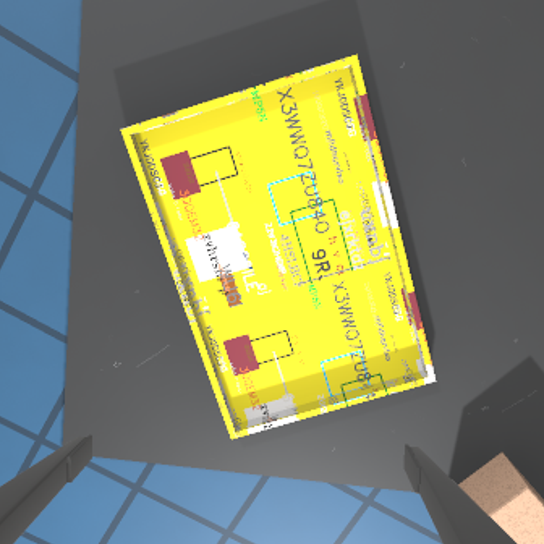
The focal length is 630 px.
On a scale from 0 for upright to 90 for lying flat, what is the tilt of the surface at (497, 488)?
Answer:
0°.
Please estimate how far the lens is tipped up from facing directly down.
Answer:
12°.
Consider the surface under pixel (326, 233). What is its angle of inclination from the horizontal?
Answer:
0°.
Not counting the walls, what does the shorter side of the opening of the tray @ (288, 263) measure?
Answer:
10.1 cm.
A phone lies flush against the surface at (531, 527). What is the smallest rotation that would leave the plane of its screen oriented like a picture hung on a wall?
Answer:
90°.
